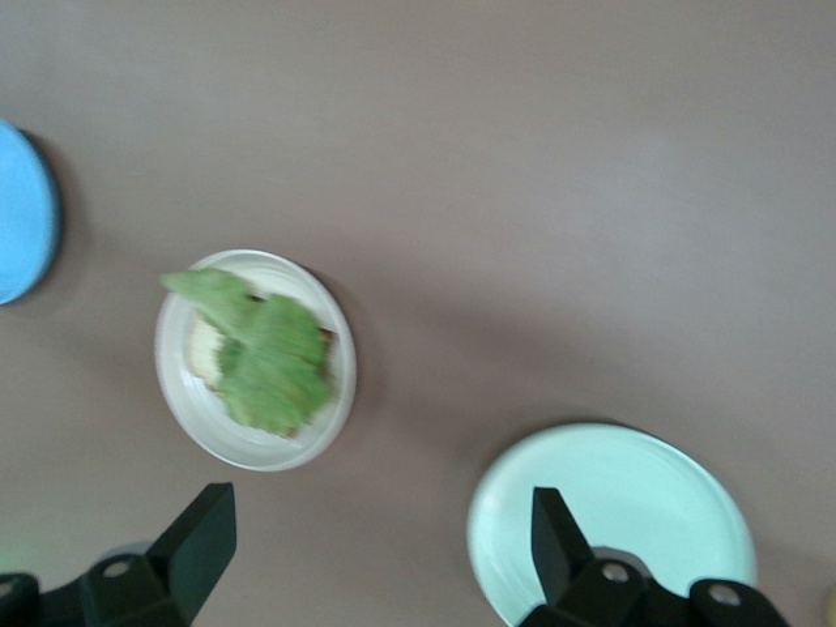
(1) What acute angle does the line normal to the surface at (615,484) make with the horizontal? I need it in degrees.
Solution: 87°.
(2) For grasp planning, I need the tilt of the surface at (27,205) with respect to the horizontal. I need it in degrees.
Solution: 8°.
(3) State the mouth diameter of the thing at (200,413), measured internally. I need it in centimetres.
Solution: 18.3 cm.
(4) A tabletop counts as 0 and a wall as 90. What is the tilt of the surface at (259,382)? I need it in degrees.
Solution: 9°.
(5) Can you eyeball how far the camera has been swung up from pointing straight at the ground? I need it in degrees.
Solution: 17°.
